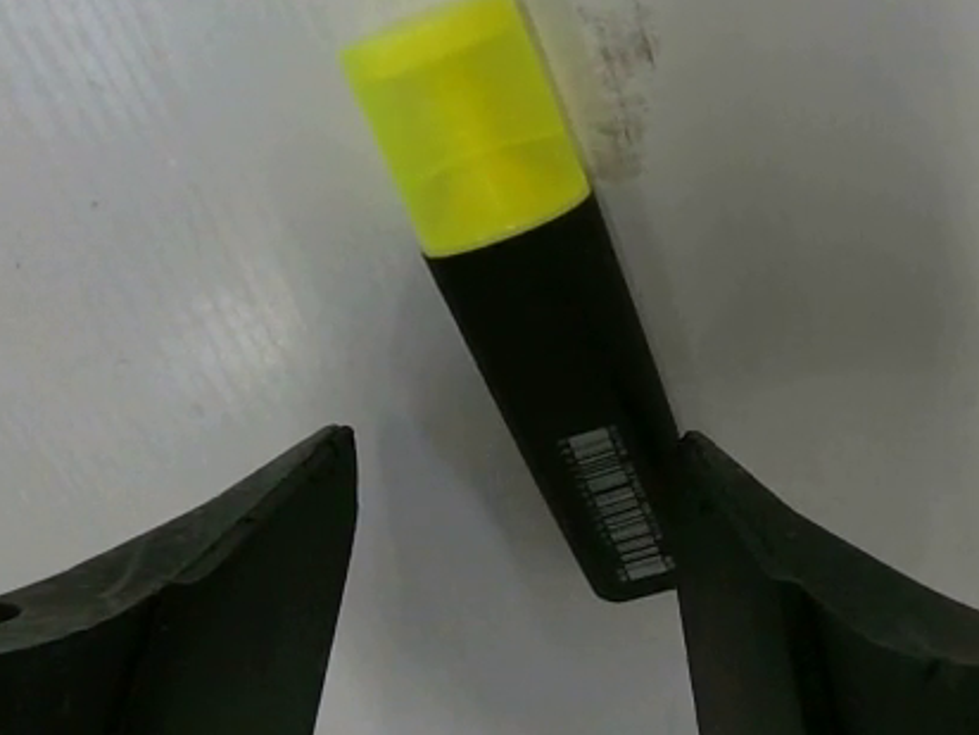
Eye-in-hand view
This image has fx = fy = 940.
| end effector lateral offset to the yellow-capped highlighter at (x=455, y=86) | left: 0.7 centimetres |
